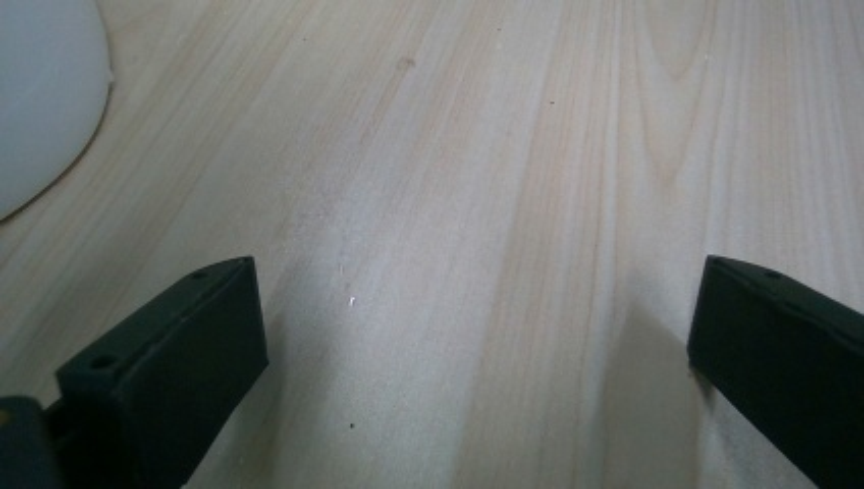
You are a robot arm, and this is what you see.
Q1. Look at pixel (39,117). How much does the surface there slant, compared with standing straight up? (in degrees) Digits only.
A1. 3

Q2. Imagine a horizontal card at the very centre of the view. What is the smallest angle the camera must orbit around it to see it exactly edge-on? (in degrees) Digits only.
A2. 63

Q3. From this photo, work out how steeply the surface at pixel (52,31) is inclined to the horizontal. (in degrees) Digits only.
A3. 84

